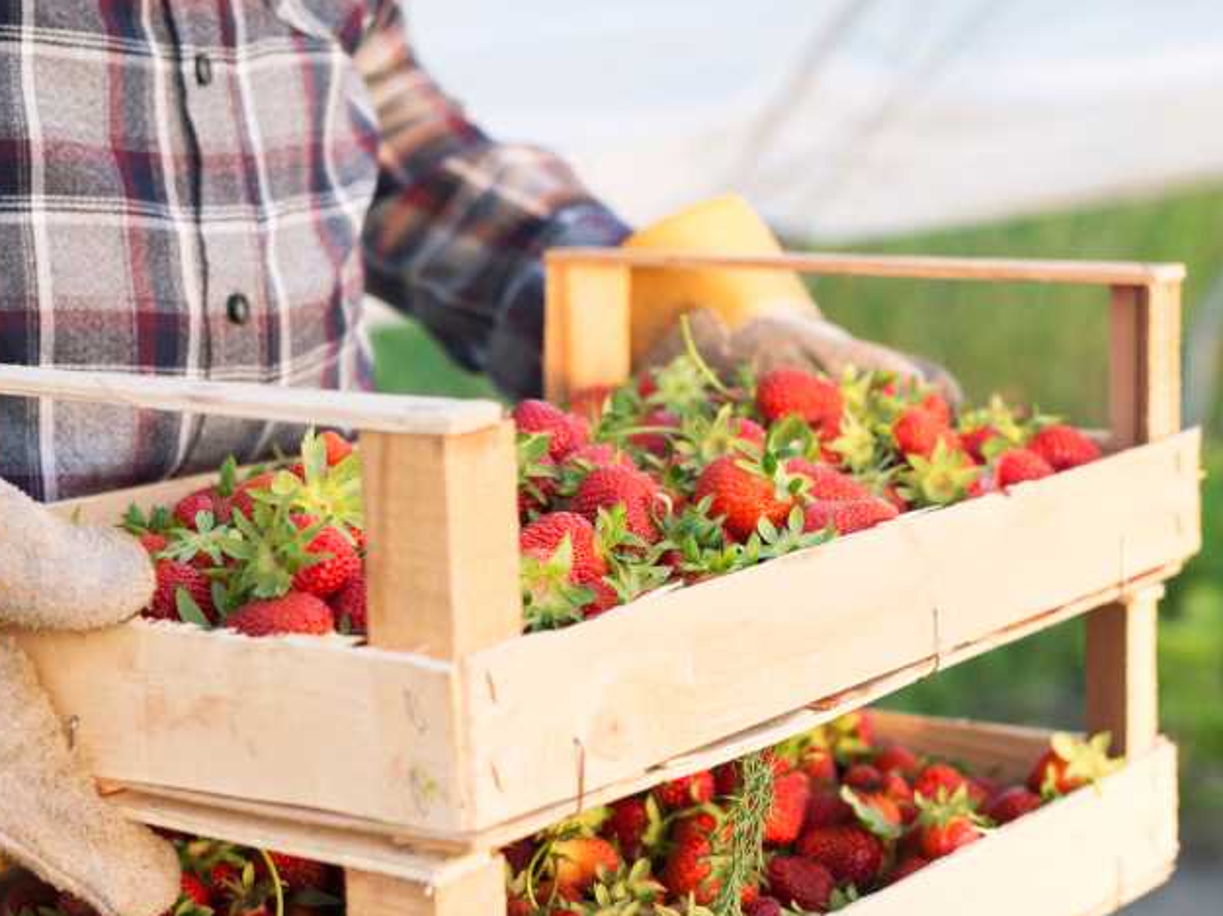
The wooden crate at <628, 663> is how far from the camera in centimetres? Tell me briefly. Answer: 100.7 cm, roughly.
Longest visible extent of the wooden crate at <628, 663> in centimetres? Tell me briefly. Answer: close to 40.2 cm
Guess how far the wooden plank edge at <151, 393> is from the lens. Answer in centimetres. Tell me briefly. Answer: Roughly 98.0 cm.
